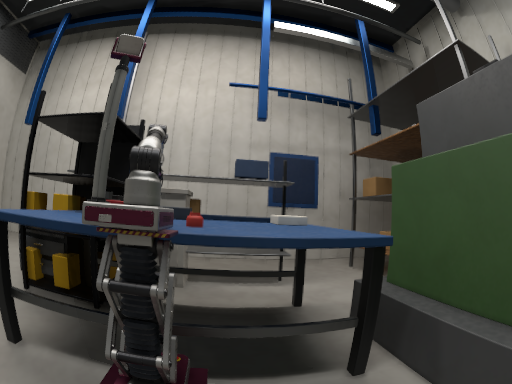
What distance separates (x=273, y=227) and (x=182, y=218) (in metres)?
0.897

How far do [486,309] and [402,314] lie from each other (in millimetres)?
633

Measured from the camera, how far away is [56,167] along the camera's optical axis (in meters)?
4.765

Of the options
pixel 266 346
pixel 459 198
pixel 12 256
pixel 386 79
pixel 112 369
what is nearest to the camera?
pixel 112 369

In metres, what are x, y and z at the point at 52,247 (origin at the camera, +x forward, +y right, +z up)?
(2.025, -2.261, -0.617)

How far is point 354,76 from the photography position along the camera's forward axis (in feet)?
20.102

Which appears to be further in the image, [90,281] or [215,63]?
[215,63]

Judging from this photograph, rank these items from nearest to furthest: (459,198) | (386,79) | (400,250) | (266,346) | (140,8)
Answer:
(459,198) → (266,346) → (400,250) → (140,8) → (386,79)

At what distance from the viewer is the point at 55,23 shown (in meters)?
4.139

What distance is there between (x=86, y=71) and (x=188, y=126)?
141.22 inches

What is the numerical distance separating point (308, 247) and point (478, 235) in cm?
113.3

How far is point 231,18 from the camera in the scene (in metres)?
5.366

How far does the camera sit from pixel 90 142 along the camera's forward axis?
3065 millimetres

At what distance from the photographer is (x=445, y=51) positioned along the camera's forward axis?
2.165m

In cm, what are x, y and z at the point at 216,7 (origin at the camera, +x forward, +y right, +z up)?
(492.3, -99.4, 464.5)

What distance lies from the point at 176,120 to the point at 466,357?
19.754ft

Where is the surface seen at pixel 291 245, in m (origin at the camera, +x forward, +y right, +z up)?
(1.171, 0.173, -0.261)

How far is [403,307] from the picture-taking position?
1406 mm

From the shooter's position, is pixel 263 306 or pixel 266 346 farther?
pixel 263 306

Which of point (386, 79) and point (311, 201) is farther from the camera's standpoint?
point (386, 79)

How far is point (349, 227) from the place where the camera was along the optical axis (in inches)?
226.14

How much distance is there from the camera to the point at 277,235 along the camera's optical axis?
1241 mm

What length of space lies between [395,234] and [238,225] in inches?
55.23
